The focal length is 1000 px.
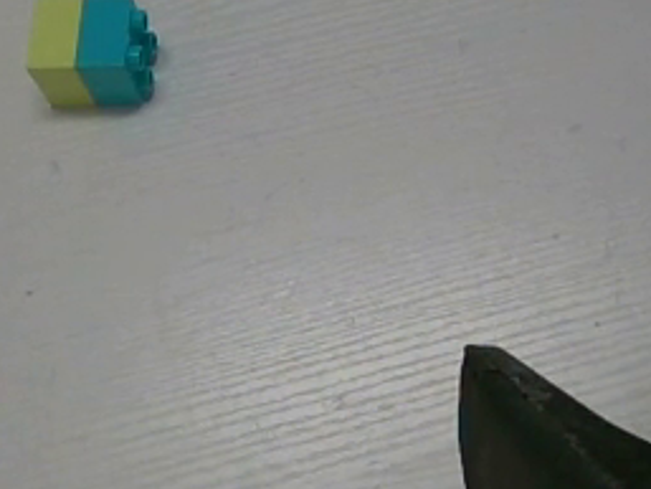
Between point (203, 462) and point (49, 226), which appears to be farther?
point (49, 226)

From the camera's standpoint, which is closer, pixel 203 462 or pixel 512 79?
pixel 203 462

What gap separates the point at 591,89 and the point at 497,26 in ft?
0.145

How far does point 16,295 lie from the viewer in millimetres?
371

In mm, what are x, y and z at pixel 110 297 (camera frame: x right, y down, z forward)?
(-81, 20, 369)

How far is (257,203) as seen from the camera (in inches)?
14.87

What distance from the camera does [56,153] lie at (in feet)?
1.281

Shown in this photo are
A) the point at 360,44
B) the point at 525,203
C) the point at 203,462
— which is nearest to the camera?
the point at 203,462

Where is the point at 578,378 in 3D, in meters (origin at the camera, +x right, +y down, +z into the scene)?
(0.086, 0.046, 0.349)

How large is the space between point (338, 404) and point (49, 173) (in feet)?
0.479

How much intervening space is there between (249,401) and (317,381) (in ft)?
0.083

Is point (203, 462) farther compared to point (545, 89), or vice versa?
point (545, 89)

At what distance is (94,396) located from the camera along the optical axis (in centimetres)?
35.6

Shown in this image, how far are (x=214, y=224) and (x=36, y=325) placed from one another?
77 mm

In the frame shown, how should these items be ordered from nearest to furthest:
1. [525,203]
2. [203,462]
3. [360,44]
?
1. [203,462]
2. [525,203]
3. [360,44]

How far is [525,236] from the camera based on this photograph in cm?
36.7

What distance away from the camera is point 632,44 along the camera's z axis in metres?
0.390

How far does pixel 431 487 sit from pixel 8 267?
0.582ft

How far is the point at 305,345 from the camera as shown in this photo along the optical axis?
0.358 meters

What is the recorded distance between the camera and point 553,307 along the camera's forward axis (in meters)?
0.357

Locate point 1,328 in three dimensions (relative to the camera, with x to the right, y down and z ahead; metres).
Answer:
(-0.122, 0.032, 0.367)

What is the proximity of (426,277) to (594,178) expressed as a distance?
72 mm

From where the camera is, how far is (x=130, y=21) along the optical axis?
373 mm
